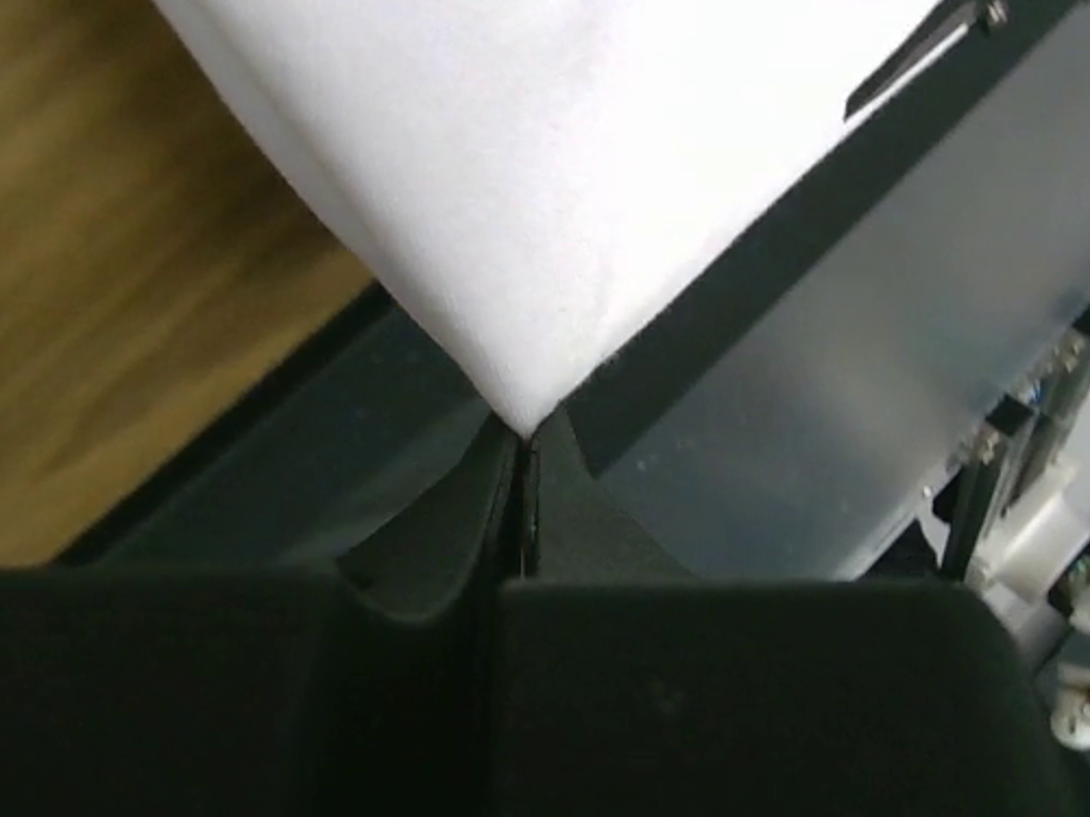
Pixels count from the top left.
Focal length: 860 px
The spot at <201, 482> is 0.0cm above the tabletop.
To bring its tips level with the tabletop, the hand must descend 5.1cm.
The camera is 13.1cm above the tabletop.
